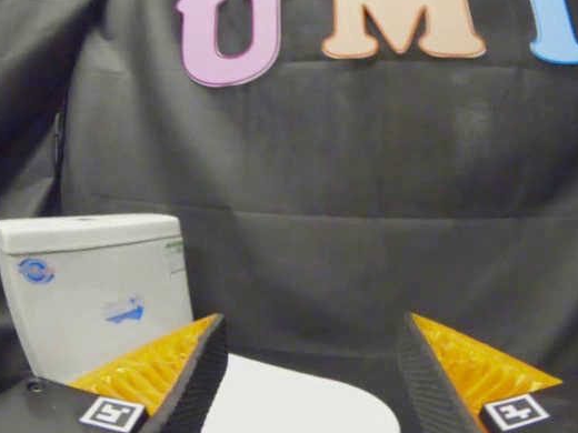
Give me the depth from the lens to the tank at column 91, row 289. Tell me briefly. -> Somewhere near 51.7 centimeters.
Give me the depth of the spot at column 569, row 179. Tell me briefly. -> Somewhere near 62.5 centimeters.
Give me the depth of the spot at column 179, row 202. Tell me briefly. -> Somewhere near 83.9 centimeters.
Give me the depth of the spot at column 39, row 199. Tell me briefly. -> Somewhere near 76.9 centimeters.
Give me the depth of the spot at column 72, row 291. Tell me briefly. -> Somewhere near 48.5 centimeters.
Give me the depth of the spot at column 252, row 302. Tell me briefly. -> Somewhere near 83.4 centimeters.
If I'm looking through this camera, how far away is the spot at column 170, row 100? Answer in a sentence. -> The camera is 80.3 centimeters from the spot at column 170, row 100.
